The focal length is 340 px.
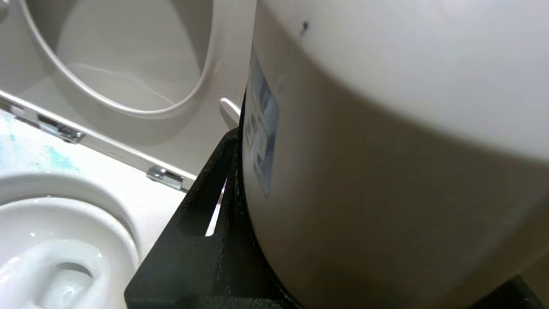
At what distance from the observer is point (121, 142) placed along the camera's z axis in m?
0.495

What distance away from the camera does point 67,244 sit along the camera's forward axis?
57.3 centimetres

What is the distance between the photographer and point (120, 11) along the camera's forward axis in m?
0.401

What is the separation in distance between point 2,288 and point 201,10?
0.507 m

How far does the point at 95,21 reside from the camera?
0.416 m

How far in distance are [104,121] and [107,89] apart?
0.046m

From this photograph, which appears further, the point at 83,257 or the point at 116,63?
the point at 83,257

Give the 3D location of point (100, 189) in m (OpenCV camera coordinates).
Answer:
(-0.251, 0.050, 0.498)

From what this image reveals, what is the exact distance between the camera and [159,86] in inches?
17.64

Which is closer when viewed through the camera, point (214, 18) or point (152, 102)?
point (214, 18)

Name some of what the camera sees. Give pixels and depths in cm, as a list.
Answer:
- cleaner [55,158]: 49.8 cm

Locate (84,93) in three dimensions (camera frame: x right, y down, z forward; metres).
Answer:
(-0.248, -0.080, 0.453)

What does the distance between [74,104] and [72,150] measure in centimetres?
8.0

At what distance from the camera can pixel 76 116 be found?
1.589 feet

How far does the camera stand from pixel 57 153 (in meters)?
0.503

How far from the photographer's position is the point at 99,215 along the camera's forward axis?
0.534 meters

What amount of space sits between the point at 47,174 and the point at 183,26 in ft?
0.960

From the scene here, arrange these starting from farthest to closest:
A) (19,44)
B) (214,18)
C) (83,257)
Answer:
(83,257) > (19,44) > (214,18)
